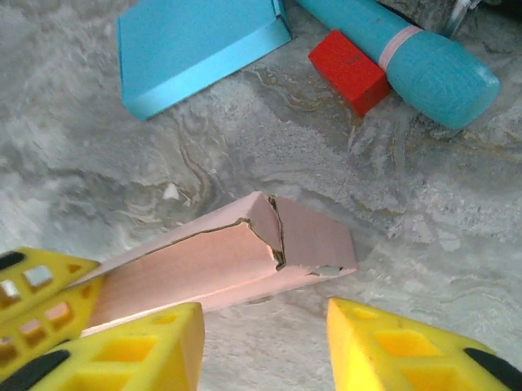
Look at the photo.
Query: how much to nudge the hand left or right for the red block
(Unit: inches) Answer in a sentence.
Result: I need to move sideways to line up with the red block, and the move is 2.5 inches to the right.
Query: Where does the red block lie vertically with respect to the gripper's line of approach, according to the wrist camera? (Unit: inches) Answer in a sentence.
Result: Aligning the fingers with the red block, as seen in the wrist camera, takes a vertical move of 2.2 inches up.
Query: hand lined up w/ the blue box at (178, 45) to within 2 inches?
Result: no
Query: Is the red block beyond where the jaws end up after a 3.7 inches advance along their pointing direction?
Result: yes
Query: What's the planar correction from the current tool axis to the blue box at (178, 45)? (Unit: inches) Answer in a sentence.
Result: The alignment correction needed for the blue box at (178, 45) in the end effector's frame is 3.4 inches to the left and 2.9 inches up.
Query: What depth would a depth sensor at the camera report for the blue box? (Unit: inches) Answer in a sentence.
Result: The blue box appears at a camera distance of 12.9 inches.
